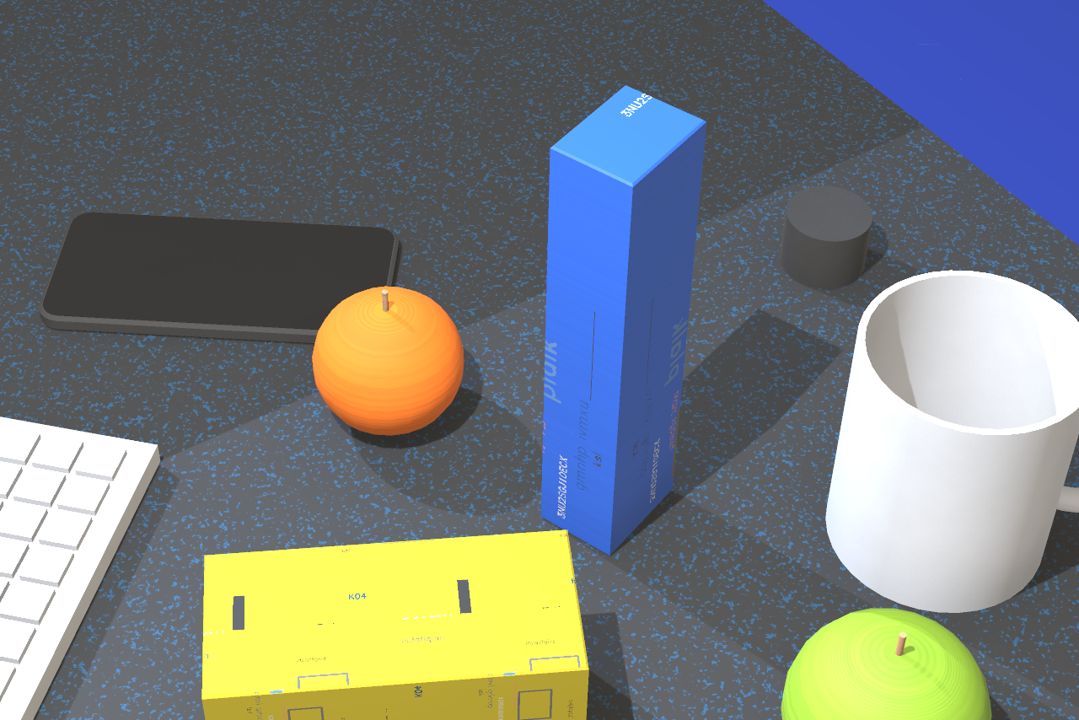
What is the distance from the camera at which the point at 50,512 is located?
0.801 m

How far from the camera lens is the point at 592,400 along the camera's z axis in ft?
2.474

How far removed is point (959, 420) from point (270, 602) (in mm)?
309

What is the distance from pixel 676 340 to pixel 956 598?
0.498 ft

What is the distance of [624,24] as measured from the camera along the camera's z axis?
1.075 m

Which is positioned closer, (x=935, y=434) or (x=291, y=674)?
(x=291, y=674)

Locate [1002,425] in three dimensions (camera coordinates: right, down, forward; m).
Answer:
(0.192, 0.027, 0.822)

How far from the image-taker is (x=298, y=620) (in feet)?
2.263

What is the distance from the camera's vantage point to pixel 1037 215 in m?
0.965

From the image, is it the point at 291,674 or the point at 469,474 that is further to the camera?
the point at 469,474

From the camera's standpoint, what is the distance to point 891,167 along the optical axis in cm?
99.0

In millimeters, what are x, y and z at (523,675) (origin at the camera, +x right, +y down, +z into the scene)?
(-5, 107, 676)

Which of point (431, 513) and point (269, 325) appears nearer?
point (431, 513)

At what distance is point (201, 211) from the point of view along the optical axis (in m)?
0.958

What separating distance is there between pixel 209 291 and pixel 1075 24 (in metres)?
1.591

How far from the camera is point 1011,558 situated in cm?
77.3

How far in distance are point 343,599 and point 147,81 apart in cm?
42.7
